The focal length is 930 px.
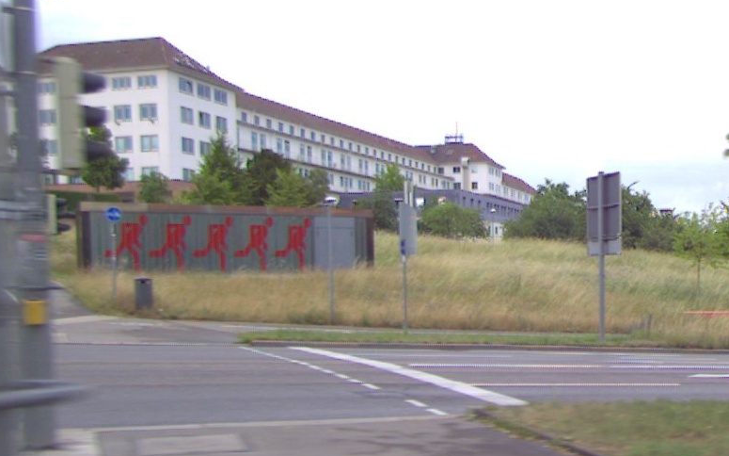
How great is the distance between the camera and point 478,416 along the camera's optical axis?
9.31 meters

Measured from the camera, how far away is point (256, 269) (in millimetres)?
36282

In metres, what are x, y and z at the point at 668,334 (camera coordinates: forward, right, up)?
(27.07, 9.21, -3.04)

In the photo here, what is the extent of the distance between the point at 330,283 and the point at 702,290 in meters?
17.5

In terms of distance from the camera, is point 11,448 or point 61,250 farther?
point 61,250

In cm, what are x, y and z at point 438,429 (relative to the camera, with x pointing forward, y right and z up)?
(862, 68, -180)

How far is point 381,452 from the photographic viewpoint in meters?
7.51

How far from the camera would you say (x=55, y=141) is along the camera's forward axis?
27.0ft

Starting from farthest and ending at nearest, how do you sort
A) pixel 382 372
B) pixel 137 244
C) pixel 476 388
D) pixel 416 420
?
pixel 137 244, pixel 382 372, pixel 476 388, pixel 416 420

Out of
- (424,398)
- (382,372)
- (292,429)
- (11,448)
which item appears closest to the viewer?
(11,448)

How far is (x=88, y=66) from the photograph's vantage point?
825 centimetres

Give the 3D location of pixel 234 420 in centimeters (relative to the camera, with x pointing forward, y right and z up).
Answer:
(904, -118, -174)

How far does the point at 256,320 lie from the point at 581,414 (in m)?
17.9

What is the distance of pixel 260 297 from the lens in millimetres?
30942

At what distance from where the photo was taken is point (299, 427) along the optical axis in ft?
28.7

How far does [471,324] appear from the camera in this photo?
98.7 feet

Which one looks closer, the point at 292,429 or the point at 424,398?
the point at 292,429

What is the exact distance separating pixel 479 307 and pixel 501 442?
25241 mm

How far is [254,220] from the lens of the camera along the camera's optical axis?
144 feet

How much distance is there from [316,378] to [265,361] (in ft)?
7.19

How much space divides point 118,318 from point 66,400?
611 inches

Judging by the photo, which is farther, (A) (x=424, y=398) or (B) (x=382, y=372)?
(B) (x=382, y=372)

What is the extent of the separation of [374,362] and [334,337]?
24.9ft
